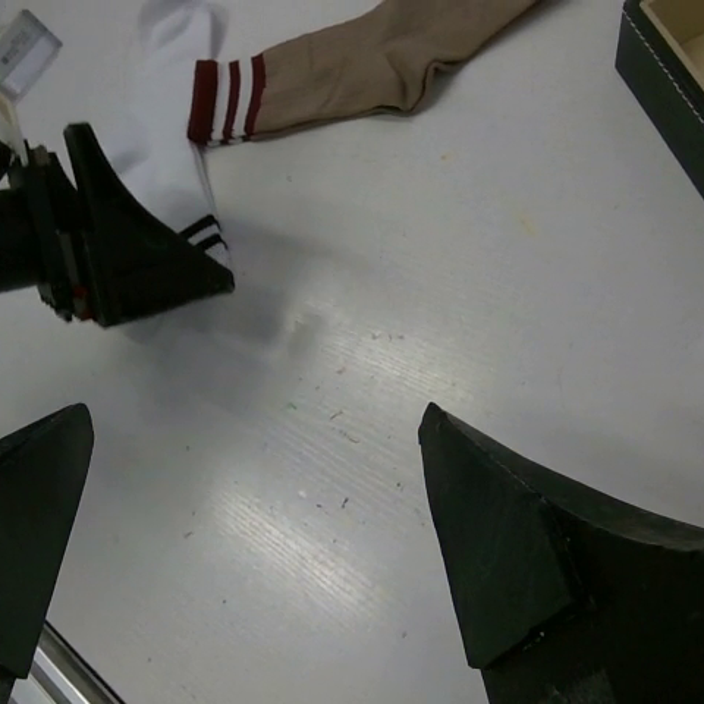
Q: From the gripper, is the red-striped cuff at <228, 88> toward the left or right edge of the image?
A: left
Q: Hey, if I nudge the gripper 20 inches forward, are the fingertips going to end up past the red-striped cuff at <228, 88>? (Y/N)
A: Y
Q: Assuming the white sock at <150, 150> does not move, does the gripper need to slide leftward to line up with it? (Y/N)
A: Y
